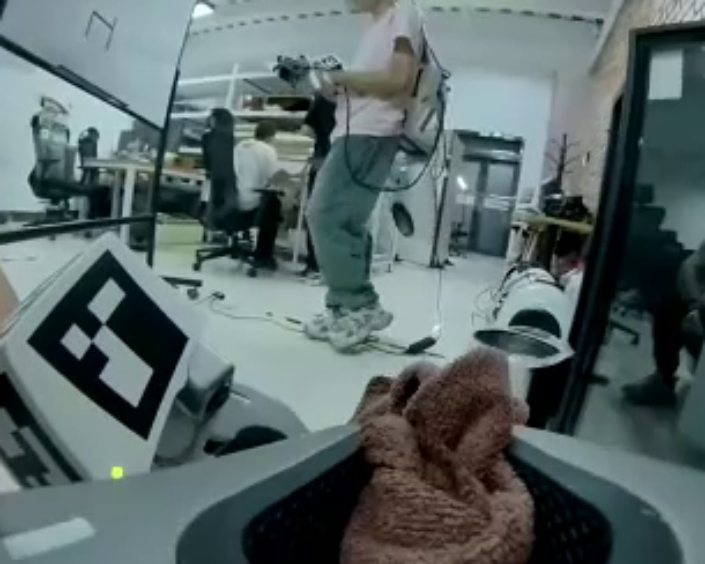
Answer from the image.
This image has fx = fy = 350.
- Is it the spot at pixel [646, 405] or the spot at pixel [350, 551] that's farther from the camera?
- My answer is the spot at pixel [646, 405].
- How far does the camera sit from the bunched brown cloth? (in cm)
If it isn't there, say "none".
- The depth is 8.0 cm.
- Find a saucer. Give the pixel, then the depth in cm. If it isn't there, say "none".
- none
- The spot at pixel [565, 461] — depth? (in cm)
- It's roughly 6.7 cm from the lens.
